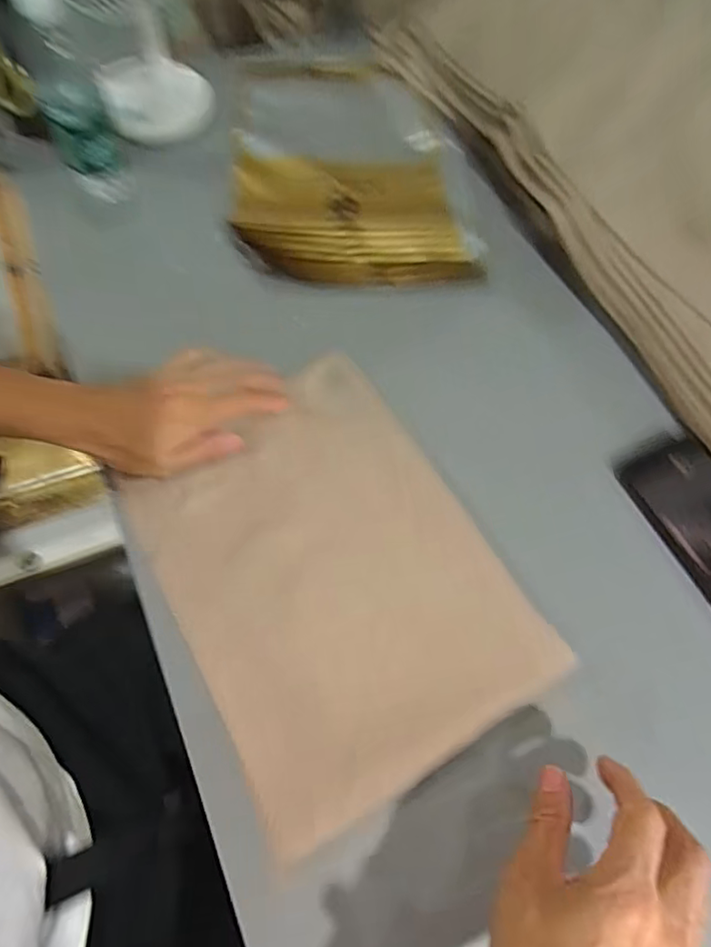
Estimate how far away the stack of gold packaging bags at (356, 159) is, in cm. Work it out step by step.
Edges: (228, 218), (471, 220)
True span ≈ 28.9 cm
Apparent span = √((471 − 228)² + (220 − 218)²) = 243 px
Focal length ≈ 530 px
Distance = focal length × true span / apparent span = 530 × 28.9 / 243 = 63.0 cm
